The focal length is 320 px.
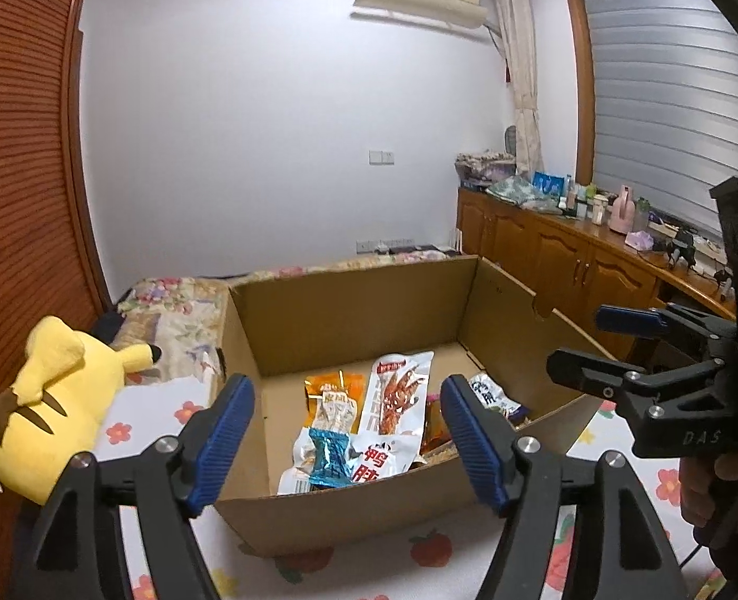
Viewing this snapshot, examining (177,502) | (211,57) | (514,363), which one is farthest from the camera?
(211,57)

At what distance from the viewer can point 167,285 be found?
1.11 meters

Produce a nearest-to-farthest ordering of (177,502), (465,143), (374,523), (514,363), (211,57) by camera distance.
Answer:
(177,502), (374,523), (514,363), (211,57), (465,143)

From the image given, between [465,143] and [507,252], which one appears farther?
[465,143]

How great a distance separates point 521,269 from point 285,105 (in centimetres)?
167.1

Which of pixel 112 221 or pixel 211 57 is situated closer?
pixel 211 57

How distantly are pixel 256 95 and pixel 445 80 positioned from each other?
1240mm

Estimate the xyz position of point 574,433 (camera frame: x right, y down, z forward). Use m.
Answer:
(0.184, 0.118, 0.227)

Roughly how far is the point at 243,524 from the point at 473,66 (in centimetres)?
255.3

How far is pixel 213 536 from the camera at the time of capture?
0.628ft

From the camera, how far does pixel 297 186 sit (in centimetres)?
187.3

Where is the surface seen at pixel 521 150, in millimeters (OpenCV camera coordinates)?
(995, -953, 1759)

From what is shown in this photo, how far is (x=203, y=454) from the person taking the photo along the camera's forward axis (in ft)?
0.23

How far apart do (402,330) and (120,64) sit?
2217 mm

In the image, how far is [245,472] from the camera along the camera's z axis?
0.615 ft

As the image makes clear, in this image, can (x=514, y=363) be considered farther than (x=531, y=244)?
No

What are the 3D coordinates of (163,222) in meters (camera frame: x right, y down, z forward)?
(-1.284, -0.483, 1.690)

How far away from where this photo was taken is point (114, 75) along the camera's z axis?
44.09 inches

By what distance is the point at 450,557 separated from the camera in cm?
19.0

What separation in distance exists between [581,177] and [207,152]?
2.23 metres

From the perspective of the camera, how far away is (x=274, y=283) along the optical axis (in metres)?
0.33

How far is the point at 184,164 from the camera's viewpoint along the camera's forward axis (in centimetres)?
157.9

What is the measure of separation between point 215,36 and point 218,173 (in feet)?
2.93
